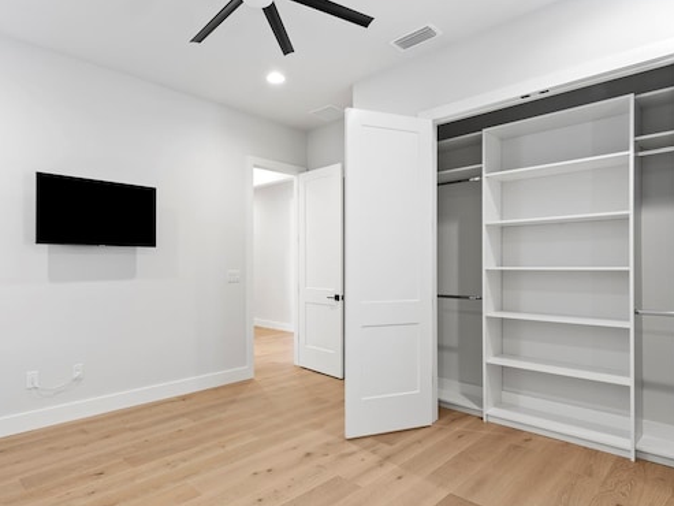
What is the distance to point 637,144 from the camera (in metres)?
2.92

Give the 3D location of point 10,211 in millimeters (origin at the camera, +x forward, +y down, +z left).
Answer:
(2931, -313, 2449)

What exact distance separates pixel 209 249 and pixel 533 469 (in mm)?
3284

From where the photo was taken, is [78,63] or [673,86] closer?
[673,86]

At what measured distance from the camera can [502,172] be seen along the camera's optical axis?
10.8 feet

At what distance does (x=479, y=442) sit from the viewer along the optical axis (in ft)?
9.68

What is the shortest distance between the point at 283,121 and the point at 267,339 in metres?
3.63

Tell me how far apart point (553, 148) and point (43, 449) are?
4.34 meters

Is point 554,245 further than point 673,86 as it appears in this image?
Yes

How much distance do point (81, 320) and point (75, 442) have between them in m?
0.97

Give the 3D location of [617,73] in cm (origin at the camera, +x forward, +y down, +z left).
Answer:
(265, -107, -166)

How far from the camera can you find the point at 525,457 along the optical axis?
2.73 m

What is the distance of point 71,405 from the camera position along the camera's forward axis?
3178mm

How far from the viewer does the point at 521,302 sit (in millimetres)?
3543

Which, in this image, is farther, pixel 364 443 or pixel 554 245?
pixel 554 245

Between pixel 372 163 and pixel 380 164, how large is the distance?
0.22 ft

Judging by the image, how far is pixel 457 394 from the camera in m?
3.80

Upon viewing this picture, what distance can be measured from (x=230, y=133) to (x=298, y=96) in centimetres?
85

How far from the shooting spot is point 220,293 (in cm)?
430

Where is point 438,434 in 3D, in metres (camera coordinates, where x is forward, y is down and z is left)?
(3.08, 1.33, -0.73)

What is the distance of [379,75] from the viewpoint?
3.76 meters
